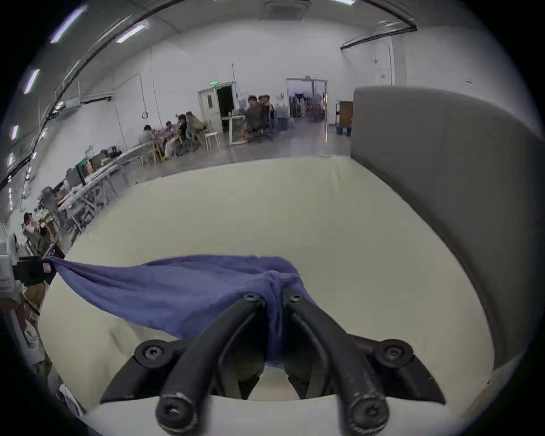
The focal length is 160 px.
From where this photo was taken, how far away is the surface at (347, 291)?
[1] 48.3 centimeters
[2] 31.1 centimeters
2
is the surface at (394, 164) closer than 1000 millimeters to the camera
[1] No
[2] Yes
2
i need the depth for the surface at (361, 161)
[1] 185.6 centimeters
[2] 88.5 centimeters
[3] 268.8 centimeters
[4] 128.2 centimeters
2
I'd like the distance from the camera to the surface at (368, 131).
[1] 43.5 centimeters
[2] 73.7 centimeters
2
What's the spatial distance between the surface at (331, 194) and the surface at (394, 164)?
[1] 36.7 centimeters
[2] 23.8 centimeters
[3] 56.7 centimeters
1
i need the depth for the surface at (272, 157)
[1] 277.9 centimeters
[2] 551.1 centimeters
1
